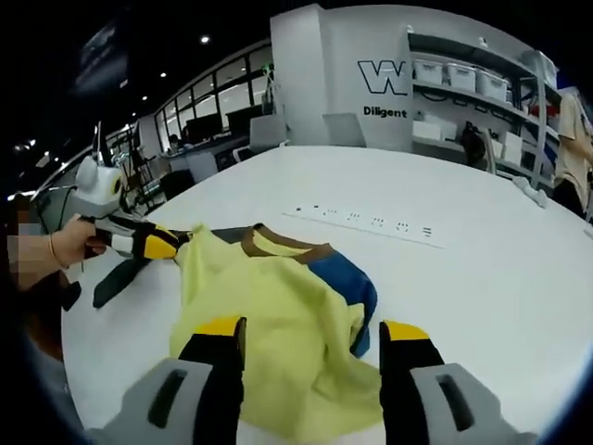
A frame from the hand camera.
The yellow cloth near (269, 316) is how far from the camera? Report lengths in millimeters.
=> roughly 166 mm
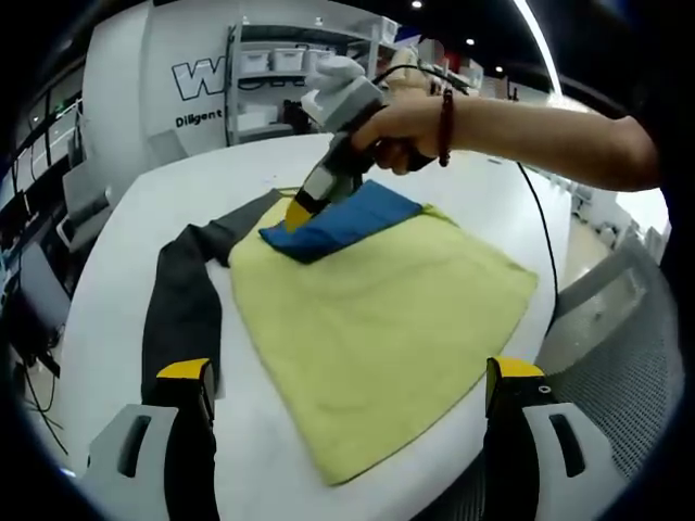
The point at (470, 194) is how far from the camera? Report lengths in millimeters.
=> roughly 527 mm
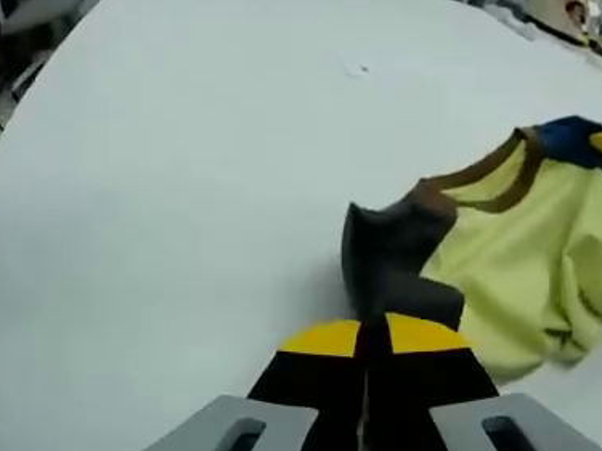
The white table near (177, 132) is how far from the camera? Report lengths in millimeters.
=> roughly 313 mm
